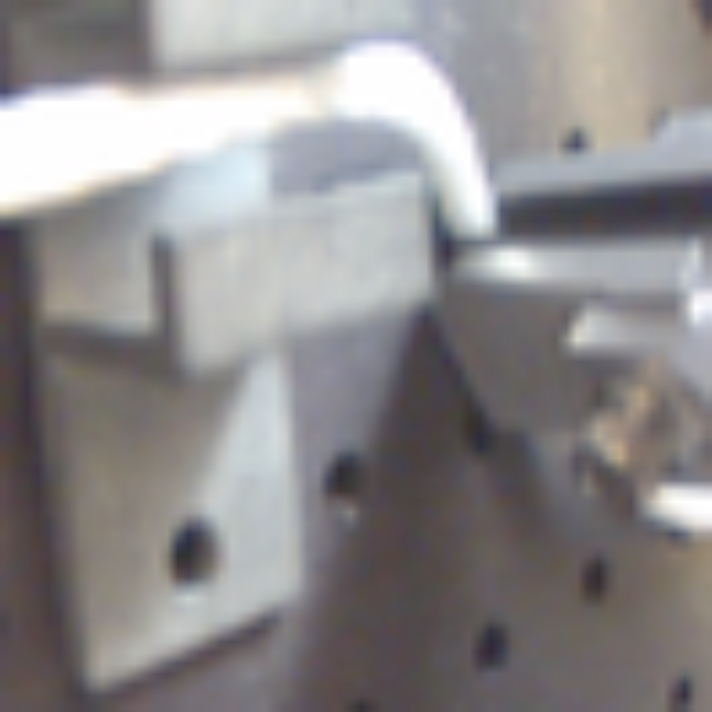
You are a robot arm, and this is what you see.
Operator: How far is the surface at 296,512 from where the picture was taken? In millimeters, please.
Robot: That's 131 mm.
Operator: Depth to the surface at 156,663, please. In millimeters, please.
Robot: 123 mm from the camera.
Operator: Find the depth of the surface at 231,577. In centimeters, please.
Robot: The camera is 12.5 cm from the surface at 231,577.
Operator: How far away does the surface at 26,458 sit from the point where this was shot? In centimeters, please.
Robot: Close to 11.1 cm.
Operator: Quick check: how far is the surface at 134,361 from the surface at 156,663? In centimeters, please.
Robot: They're about 3.7 cm apart.
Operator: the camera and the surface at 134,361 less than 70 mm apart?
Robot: No
